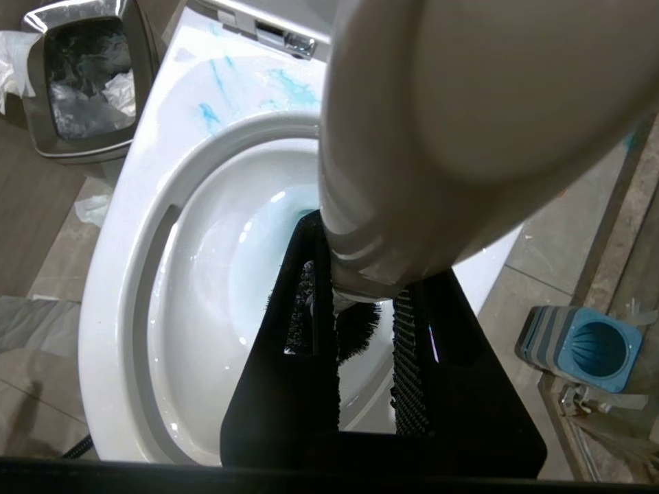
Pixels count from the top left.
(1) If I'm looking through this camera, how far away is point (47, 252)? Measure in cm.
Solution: 85.1 centimetres
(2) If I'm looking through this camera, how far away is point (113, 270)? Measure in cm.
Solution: 43.0 centimetres
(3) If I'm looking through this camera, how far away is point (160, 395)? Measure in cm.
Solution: 47.8 centimetres
